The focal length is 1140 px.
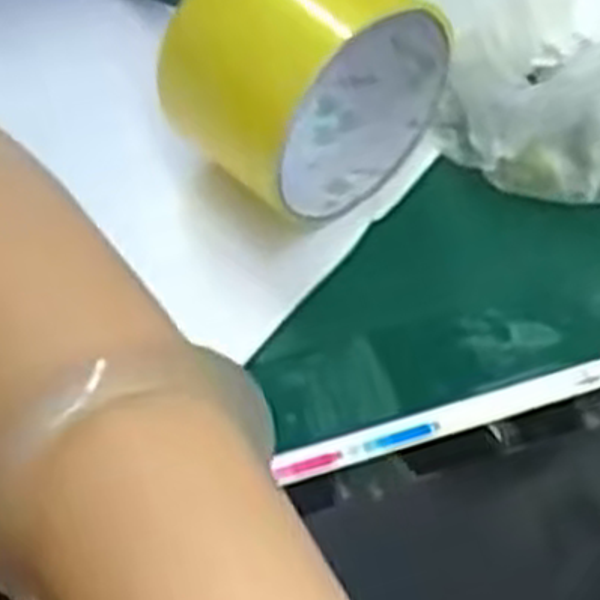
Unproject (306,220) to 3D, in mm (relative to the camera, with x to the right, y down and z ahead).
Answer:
(2, -27, 381)

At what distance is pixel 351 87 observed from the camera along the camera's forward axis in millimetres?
413

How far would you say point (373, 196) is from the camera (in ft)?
1.301

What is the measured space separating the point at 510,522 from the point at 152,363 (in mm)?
145

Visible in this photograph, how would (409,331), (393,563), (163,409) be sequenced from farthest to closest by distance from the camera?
1. (409,331)
2. (393,563)
3. (163,409)

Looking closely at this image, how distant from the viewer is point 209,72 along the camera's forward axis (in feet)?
1.137

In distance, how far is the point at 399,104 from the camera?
1.314ft

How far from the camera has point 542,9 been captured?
39.4 centimetres

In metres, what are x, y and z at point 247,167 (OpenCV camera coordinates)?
(-0.017, -0.043, 0.365)

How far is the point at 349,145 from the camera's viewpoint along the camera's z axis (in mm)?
406

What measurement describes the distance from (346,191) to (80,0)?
6.41 inches

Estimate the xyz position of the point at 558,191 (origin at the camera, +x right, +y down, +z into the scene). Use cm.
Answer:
(9.2, -3.8, 39.9)

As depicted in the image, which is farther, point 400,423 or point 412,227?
point 412,227

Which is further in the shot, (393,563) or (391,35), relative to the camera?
(391,35)

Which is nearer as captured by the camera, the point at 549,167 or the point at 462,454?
the point at 462,454

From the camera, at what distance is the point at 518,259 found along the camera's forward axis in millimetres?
384

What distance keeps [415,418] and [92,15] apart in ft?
0.801

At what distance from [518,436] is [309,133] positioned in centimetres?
14.0

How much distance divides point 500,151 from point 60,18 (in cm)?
21.8

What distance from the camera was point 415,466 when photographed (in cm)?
33.6

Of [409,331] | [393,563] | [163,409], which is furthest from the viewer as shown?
[409,331]

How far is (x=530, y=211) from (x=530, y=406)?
7.9 cm

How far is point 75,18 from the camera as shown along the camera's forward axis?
0.486m
